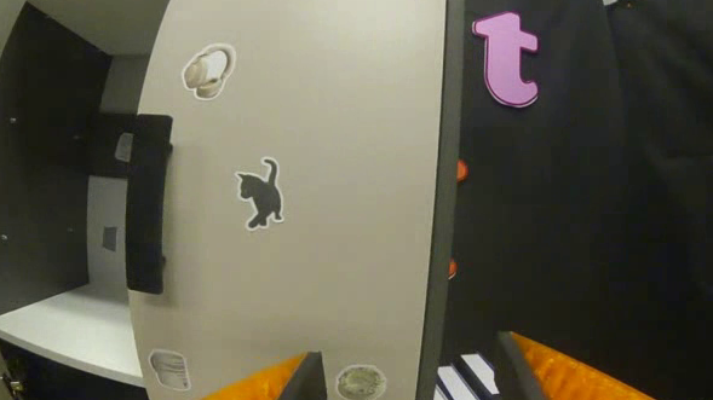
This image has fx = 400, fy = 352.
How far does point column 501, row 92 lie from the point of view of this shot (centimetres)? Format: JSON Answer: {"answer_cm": 81}
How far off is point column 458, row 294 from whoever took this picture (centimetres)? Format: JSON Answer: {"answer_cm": 79}
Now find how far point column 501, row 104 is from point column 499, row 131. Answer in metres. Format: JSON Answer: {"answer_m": 0.07}
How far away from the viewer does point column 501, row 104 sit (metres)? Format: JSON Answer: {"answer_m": 0.80}
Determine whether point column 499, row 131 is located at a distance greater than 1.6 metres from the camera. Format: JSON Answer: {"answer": false}
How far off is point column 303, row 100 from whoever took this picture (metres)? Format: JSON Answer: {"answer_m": 0.29}
